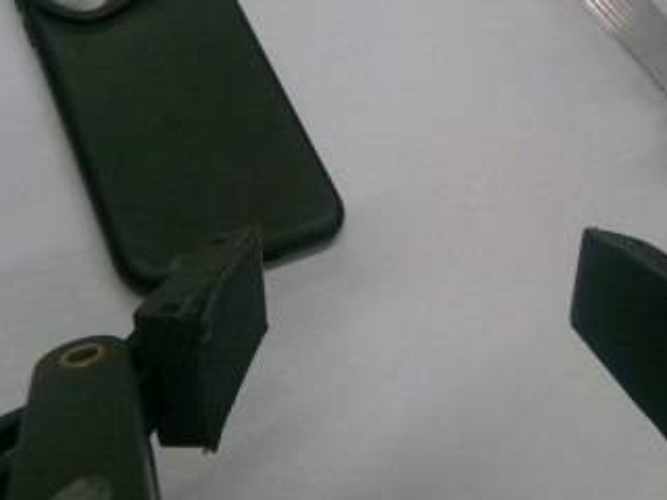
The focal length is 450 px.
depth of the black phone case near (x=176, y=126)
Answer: Roughly 16.0cm.
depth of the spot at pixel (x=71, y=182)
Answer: Roughly 15.3cm.
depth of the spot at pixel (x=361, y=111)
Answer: Roughly 20.3cm.
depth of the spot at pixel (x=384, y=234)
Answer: Roughly 18.0cm.
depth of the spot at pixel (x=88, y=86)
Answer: Roughly 15.7cm.
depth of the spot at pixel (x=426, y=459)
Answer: Roughly 14.9cm.
